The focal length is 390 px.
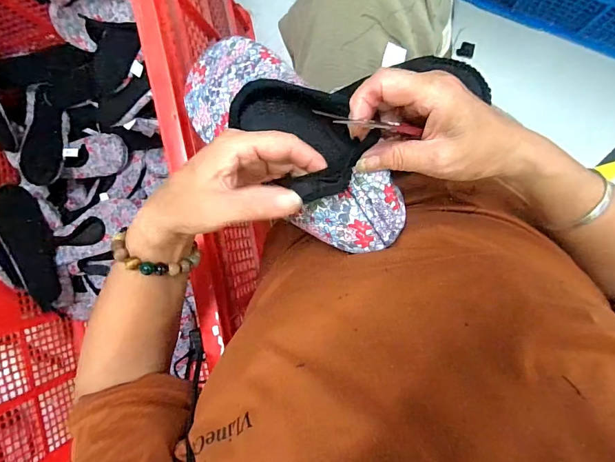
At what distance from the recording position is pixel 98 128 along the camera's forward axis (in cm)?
94.4

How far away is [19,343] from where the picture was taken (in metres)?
0.877

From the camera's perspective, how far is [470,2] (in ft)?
2.845

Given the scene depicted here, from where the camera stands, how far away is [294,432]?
207 mm

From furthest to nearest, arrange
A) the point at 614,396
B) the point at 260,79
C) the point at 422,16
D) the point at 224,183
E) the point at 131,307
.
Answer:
the point at 422,16, the point at 260,79, the point at 131,307, the point at 224,183, the point at 614,396

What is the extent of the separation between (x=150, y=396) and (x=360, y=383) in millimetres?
183

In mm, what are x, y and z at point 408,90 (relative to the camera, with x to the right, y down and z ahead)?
(61, -85, 234)

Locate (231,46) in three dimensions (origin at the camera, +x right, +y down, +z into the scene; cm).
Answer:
(-7.4, -17.8, 37.6)

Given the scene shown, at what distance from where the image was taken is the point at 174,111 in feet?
1.355

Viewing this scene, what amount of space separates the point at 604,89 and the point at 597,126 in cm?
8.3

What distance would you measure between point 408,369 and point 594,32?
0.924 meters

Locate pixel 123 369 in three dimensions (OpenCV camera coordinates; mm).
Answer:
(-151, 114, 320)

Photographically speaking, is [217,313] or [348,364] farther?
[217,313]

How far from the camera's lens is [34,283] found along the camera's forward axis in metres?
0.905

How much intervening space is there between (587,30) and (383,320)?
0.904m

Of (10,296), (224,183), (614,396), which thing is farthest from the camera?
(10,296)

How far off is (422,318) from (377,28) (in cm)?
27.8

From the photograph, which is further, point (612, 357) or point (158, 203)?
point (158, 203)

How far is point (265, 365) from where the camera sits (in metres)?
0.228

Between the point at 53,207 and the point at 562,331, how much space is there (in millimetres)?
1036

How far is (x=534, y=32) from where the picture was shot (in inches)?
33.88

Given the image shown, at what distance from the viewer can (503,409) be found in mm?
196

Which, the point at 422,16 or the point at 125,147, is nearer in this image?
the point at 422,16
